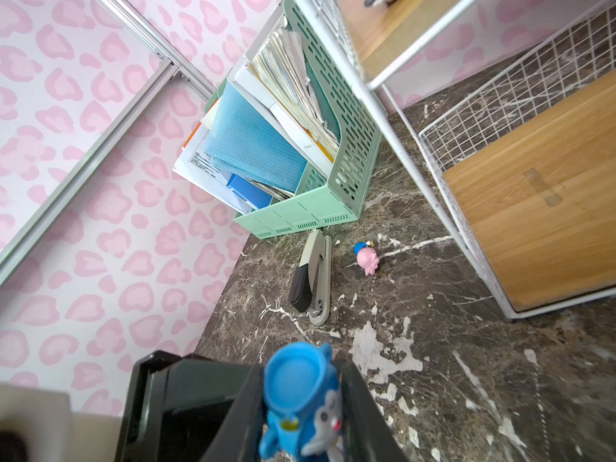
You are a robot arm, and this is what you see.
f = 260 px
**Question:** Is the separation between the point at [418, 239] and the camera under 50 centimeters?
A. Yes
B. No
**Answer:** A. Yes

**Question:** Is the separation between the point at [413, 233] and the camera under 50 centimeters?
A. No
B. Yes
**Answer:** B. Yes

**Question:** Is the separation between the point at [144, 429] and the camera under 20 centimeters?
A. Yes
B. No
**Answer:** A. Yes

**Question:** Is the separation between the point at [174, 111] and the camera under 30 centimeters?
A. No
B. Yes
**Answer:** A. No

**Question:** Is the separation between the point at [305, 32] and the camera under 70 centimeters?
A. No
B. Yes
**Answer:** B. Yes

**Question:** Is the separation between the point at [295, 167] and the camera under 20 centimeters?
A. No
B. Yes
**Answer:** A. No

